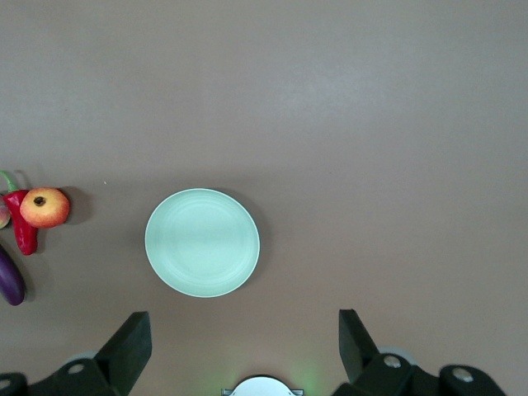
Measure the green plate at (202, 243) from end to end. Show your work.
Physical size ≈ 22.3 cm
Opposite edges: (145, 243), (259, 243)
Size in the image = 259 - 145 = 114 px
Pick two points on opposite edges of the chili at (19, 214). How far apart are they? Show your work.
Physical size ≈ 15.0 cm
Opposite edges: (12, 180), (28, 254)
Size in the image = √((28 - 12)² + (254 - 180)²) = 76 px
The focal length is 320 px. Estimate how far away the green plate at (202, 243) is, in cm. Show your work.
Depth = focal length · physical size / size in the image = 320 · 22.3 / 114 = 62.6 cm
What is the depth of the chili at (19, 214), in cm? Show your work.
Depth = focal length · physical size / size in the image = 320 · 15.0 / 76 = 63.2 cm
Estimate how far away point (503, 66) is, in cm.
55.8
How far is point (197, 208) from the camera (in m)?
0.624
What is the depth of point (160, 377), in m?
0.723
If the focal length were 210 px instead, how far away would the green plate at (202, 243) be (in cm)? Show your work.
Depth = focal length · physical size / size in the image = 210 · 22.3 / 114 = 41.1 cm
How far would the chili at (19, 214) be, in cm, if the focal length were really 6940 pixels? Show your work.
Depth = focal length · physical size / size in the image = 6940 · 15.0 / 76 = 1369.7 cm
